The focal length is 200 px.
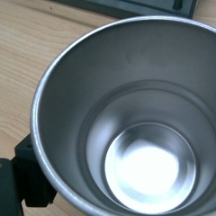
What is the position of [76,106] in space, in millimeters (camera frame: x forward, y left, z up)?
(76, 12, 1)

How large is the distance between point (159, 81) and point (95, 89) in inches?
1.08

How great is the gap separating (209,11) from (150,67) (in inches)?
7.01

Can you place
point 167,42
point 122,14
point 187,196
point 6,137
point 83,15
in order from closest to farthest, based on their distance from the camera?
point 167,42
point 187,196
point 6,137
point 122,14
point 83,15

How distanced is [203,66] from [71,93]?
0.048 meters

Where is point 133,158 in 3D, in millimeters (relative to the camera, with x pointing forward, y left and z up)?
(107, -14, -28)

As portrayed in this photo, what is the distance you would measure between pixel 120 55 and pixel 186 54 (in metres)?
0.024

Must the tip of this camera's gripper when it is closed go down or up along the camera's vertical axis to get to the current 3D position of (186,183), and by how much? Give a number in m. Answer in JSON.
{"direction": "down", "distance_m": 0.031}

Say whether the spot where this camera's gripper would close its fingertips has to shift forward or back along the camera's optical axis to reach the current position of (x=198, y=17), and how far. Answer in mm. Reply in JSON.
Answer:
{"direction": "forward", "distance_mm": 88}

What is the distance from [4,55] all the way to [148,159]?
0.195 meters

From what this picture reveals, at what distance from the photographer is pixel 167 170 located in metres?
0.099

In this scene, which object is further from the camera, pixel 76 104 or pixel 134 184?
pixel 134 184

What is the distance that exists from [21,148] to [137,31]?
56mm

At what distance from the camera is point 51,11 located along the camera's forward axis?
248mm

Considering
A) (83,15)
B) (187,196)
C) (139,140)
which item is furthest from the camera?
(83,15)

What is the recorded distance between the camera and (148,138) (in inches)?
4.35

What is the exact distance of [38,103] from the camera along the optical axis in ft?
0.191

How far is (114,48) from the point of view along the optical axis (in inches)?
2.81

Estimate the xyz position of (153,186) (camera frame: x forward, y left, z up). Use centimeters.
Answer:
(9.6, -2.3, -4.0)

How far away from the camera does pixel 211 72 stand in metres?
0.065

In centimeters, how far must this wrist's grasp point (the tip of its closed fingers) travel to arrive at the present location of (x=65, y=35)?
15.5

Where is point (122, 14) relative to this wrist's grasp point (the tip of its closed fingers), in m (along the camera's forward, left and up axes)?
(0.099, 0.006, 0.108)

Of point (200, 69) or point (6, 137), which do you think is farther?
point (6, 137)

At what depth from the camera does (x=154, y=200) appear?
93 mm

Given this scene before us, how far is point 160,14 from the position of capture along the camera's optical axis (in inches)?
7.43

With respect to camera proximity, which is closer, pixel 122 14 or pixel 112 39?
pixel 112 39

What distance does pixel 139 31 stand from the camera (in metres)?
0.068
